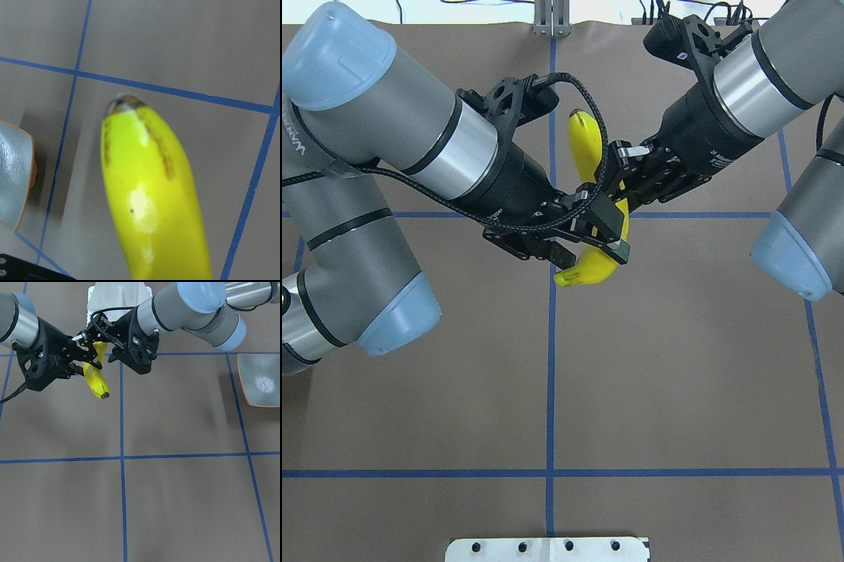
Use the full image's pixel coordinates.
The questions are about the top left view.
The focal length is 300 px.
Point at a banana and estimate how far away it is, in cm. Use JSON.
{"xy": [157, 215], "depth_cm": 12.2}
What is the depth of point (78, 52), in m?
0.608
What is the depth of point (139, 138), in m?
0.127
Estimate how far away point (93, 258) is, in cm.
57.0
